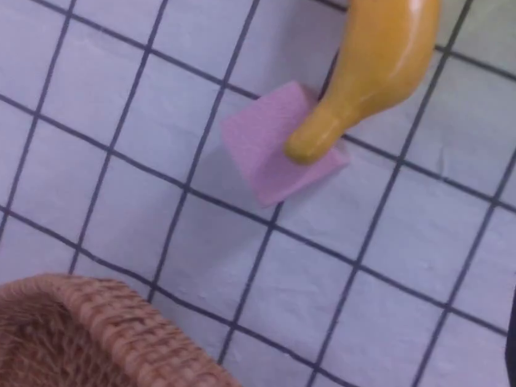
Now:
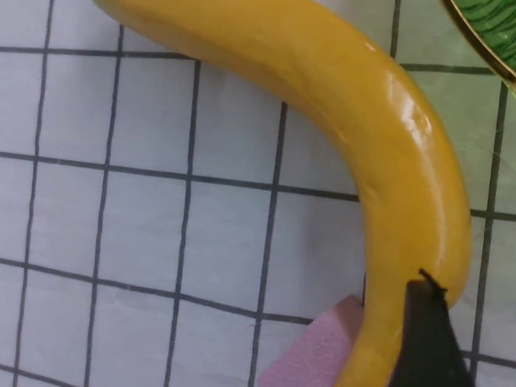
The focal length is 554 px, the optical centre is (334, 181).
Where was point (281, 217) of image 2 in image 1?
[265, 4]
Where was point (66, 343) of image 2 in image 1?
[25, 66]
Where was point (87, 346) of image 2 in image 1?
[47, 74]
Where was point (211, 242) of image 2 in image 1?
[194, 8]
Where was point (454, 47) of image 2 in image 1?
out of view
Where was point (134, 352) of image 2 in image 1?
[94, 90]
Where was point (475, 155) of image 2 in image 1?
out of view
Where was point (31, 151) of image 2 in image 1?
out of view
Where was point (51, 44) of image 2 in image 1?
out of view
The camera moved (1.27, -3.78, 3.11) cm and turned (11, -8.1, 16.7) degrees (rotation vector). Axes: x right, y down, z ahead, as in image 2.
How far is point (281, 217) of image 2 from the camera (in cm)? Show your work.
Match in image 1: (265, 4)
Lens distortion: small
With the camera's turn undone = (265, 4) rotated by (-11, 8.1, -16.7) degrees = (313, 130)
Parallax in y = 130 - 217 = -87 px
Pixels from centre = 130 - 181 = -51 px
Depth = (focal length * move down - pixels from centre * move ahead) / parallax = (554 * (-3.78) - (-51) * 3.11) / (-87) = (-2094.12 - (-158.61)) / (-87) = -1935.51 / (-87) = 22.2 cm
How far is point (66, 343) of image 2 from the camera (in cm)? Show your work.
Match in image 1: (25, 66)
Lens distortion: small
With the camera's turn undone = (25, 66) rotated by (-11, 8.1, -16.7) degrees = (118, 252)
Parallax in y = 252 - 343 = -91 px
Pixels from centre = 252 - 181 = 71 px
Depth = (focal length * move down - pixels from centre * move ahead) / parallax = (554 * (-3.78) - 71 * 3.11) / (-91) = (-2094.12 - 220.81) / (-91) = -2314.93 / (-91) = 25.4 cm
